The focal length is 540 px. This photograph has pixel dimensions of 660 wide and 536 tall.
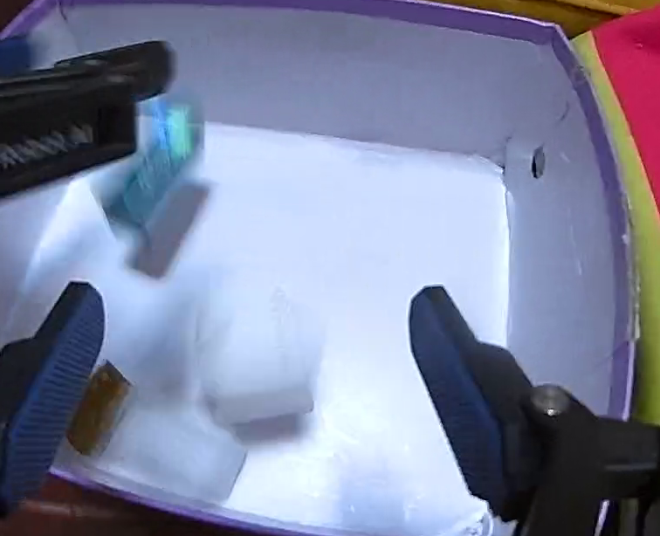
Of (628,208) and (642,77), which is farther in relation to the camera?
(642,77)

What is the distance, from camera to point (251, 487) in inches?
8.71

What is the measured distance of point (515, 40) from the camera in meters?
0.221

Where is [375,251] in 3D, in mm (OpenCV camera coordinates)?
(23, -8, 268)

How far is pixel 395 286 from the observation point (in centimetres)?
26.0

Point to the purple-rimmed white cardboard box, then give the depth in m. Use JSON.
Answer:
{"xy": [303, 15], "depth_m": 0.227}

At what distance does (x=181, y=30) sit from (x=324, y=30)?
7.4 cm

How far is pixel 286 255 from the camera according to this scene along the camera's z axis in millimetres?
268

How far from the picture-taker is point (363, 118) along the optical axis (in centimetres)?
28.4

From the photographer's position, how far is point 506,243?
0.270 m

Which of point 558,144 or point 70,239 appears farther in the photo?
point 70,239

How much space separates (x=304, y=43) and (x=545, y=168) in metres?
0.130

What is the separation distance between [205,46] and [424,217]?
14.4 centimetres

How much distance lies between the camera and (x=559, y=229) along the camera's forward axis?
215mm

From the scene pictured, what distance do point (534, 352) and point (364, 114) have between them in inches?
5.98

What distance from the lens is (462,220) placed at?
0.906 feet

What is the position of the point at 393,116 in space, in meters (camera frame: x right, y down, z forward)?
(0.035, -0.080, 0.280)

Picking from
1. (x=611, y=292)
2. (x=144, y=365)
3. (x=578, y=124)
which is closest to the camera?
(x=611, y=292)
